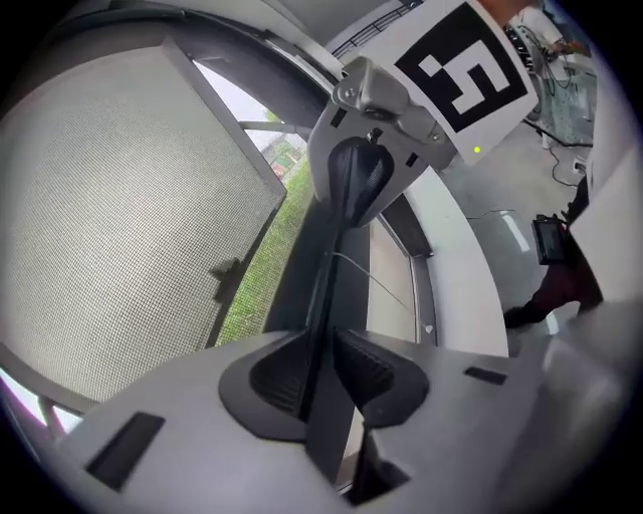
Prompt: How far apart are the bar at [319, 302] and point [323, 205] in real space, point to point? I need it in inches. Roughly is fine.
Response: 4 inches

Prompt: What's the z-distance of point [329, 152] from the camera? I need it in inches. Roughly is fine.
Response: 4 inches

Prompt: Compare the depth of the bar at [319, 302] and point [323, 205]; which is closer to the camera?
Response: The bar at [319, 302]

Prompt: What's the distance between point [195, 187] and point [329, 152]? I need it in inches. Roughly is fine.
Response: 15 inches

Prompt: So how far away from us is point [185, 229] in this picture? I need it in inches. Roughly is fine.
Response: 11 inches

